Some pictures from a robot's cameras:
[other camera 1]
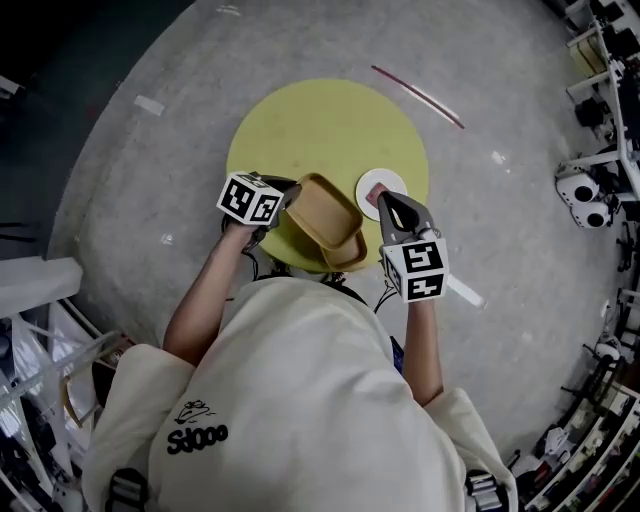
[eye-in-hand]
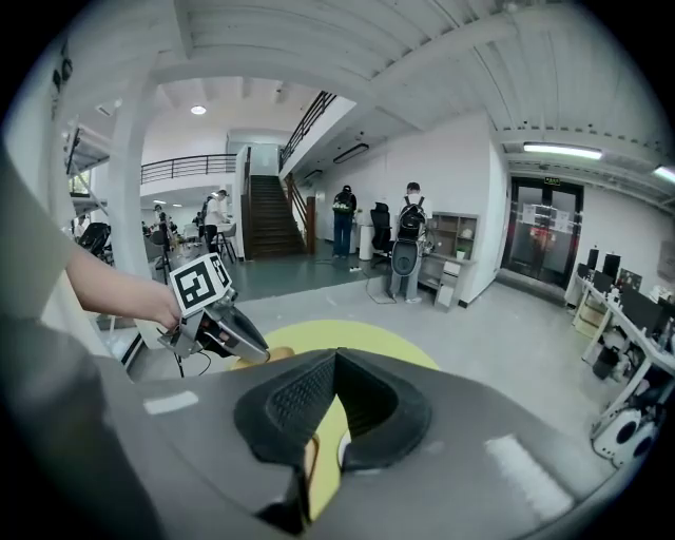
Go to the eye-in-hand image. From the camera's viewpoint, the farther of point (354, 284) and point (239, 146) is point (239, 146).
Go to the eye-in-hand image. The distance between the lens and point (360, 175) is 3.41 metres.
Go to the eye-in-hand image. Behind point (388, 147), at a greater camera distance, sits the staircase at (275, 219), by 1.43 metres.
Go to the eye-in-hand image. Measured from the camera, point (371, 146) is 2.92 metres away.
